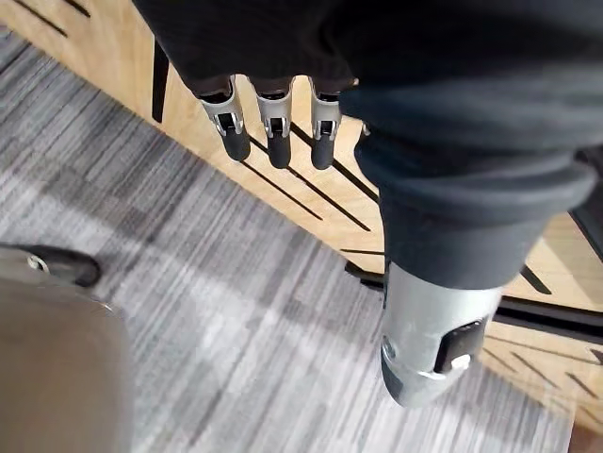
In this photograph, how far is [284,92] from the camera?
140 mm

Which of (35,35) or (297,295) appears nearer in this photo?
(35,35)

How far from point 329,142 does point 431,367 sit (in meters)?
0.13

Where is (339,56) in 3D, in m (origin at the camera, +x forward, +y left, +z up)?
(0.069, -0.007, 0.043)

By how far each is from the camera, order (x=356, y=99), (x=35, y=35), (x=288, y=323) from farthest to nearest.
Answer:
(x=288, y=323), (x=35, y=35), (x=356, y=99)

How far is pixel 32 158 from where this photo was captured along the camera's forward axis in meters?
0.54

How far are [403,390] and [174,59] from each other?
0.446 feet

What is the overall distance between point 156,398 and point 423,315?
0.71 meters

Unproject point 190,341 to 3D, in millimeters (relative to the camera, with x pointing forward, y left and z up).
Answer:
(642, 267, -239)

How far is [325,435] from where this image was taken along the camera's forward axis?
791mm

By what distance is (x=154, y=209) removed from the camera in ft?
2.08

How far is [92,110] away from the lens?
0.59 meters

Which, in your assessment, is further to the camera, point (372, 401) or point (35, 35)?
point (372, 401)

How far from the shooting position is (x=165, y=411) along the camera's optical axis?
2.008 ft

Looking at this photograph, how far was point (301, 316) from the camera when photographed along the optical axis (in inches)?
30.66

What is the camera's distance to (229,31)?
0.234 ft

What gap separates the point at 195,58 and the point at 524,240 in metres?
0.10

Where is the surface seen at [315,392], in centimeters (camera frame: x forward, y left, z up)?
(78.4, -1.6, -43.2)

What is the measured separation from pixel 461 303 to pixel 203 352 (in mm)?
691

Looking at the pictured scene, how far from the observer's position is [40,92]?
0.55m

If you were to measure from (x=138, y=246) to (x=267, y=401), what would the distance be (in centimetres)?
48.6

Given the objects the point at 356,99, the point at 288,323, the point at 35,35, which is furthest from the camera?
the point at 288,323

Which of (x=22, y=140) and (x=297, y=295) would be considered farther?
(x=297, y=295)
